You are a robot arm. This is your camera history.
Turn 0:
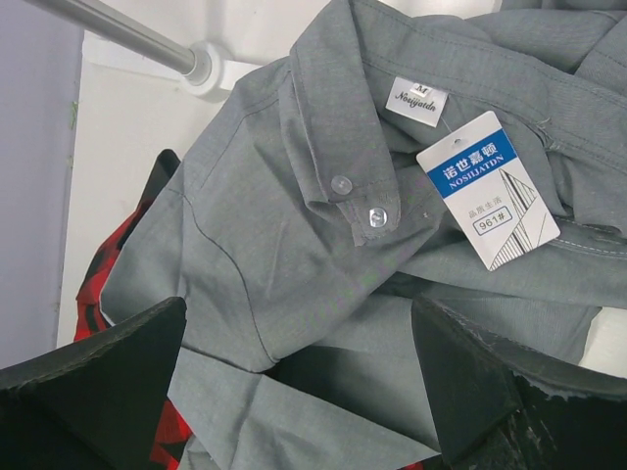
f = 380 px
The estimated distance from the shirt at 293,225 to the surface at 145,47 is 21.4cm.
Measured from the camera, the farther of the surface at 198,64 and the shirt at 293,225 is the surface at 198,64.
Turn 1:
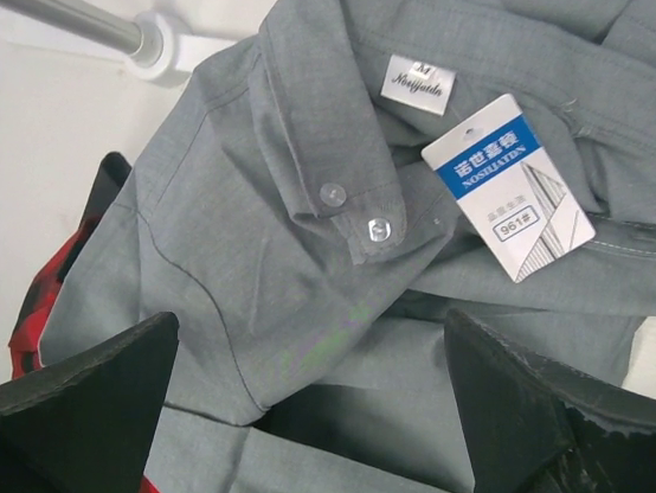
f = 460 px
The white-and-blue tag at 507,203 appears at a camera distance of 23.6cm.
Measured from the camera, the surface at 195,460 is 25.5cm away.
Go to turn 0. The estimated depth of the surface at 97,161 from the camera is 51.6cm.
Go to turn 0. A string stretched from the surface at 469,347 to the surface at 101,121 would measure 55.5cm.
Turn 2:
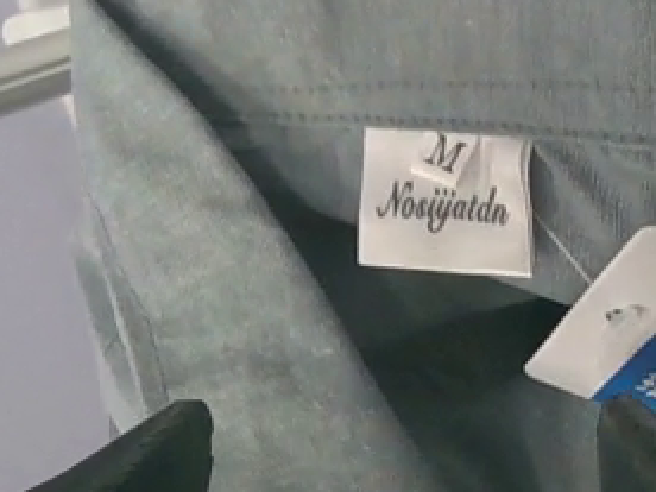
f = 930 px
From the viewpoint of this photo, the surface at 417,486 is 15.5cm away.
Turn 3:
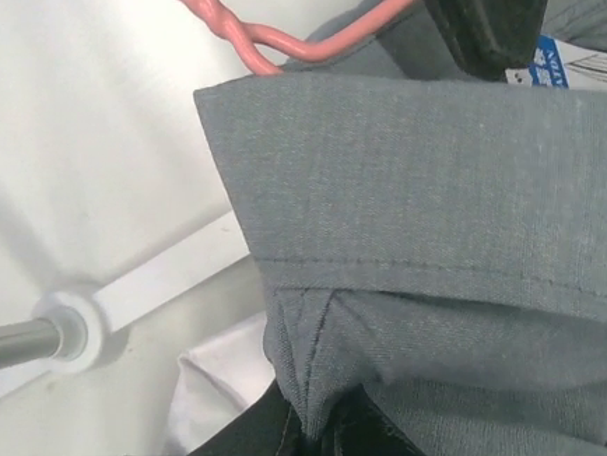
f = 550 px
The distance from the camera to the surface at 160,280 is 36.0cm.
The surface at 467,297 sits 9.4cm from the camera.
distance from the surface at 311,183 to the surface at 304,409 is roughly 4.1cm
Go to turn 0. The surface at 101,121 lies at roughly 50.3cm from the camera.
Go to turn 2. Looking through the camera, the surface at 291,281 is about 16.4cm away.
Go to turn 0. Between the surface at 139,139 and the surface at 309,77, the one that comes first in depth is the surface at 309,77.
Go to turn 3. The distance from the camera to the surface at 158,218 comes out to 37.9cm.
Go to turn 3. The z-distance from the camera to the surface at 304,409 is 9.6cm.
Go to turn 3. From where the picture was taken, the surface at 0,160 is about 40.8cm away.
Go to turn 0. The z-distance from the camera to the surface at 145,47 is 32.4cm.
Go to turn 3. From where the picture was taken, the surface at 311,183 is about 10.0cm away.
